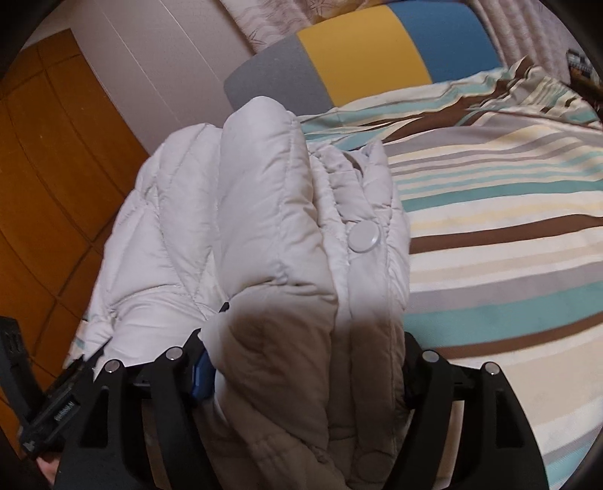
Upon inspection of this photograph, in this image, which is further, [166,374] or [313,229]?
[313,229]

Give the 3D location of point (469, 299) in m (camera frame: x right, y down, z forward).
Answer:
(0.106, 0.030, 0.118)

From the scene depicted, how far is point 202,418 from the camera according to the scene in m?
0.07

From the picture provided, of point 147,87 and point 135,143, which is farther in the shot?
point 135,143

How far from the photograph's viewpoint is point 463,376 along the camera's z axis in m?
0.06

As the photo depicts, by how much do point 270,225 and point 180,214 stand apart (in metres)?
0.07

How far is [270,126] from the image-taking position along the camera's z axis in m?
0.11

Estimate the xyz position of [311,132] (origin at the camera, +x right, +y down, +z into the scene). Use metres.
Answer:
(0.035, -0.402, 0.709)

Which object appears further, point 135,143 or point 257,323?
point 135,143

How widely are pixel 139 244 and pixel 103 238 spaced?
1388 millimetres

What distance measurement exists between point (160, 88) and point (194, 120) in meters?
0.35

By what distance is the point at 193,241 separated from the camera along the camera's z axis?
4.93 inches

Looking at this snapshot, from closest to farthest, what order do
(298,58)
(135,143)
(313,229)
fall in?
(313,229), (298,58), (135,143)

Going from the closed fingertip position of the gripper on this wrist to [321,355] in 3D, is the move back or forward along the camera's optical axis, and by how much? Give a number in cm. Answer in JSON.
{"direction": "back", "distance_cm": 5.4}

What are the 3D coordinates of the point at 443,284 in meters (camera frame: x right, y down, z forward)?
(0.096, 0.021, 0.135)

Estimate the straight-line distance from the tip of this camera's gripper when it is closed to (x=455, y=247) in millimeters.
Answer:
122

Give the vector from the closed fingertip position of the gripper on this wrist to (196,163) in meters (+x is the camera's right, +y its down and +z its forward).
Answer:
(-0.076, -0.100, 0.015)

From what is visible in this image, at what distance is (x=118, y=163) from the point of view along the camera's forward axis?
3.682 feet

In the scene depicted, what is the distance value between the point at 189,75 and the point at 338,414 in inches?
60.13

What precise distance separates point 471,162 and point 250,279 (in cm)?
25.4

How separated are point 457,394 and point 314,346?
5.9cm

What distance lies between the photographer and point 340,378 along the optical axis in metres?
0.08

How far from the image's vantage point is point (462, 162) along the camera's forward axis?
197mm

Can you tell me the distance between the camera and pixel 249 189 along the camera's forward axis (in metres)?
0.10

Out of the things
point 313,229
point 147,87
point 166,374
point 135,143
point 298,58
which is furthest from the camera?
point 135,143

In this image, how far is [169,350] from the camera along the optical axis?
0.07 m

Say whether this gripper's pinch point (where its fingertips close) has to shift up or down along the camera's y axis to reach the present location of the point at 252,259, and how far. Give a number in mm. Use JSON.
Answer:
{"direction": "up", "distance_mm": 34}
